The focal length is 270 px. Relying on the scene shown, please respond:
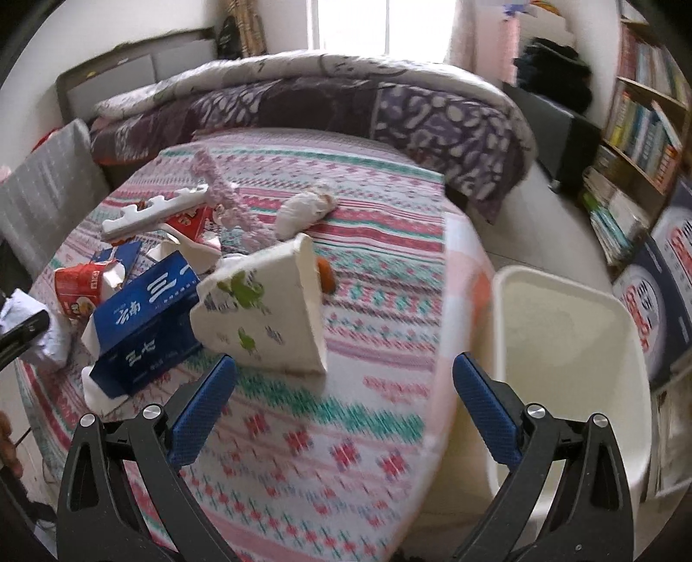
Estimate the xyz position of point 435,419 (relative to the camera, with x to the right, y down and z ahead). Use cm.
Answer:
(5.6, 8.6, 14.4)

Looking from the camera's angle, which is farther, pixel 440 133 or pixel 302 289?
pixel 440 133

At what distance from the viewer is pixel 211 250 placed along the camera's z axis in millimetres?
212

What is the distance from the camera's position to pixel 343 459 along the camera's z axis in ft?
0.42

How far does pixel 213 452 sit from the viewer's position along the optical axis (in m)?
0.13

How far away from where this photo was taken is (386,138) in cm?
45.9

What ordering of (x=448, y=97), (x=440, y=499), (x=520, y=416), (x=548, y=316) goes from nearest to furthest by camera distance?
(x=520, y=416) < (x=440, y=499) < (x=548, y=316) < (x=448, y=97)

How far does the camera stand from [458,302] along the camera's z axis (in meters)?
0.20

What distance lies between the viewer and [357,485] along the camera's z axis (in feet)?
0.39

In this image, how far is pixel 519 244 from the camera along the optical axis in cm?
65.0

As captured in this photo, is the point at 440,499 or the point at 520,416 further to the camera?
the point at 440,499

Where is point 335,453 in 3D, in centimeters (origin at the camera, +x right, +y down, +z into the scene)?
(-0.6, 9.9, 13.2)

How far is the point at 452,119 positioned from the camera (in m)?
0.40

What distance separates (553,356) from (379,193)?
1.072 ft

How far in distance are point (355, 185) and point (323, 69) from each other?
426mm

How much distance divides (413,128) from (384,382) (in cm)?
45.4

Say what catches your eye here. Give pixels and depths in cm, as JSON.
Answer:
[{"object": "flattened white carton", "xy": [264, 311], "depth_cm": 14.2}, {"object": "white plastic bin", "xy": [562, 355], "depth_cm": 27.3}]

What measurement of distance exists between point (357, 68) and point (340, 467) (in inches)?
26.49
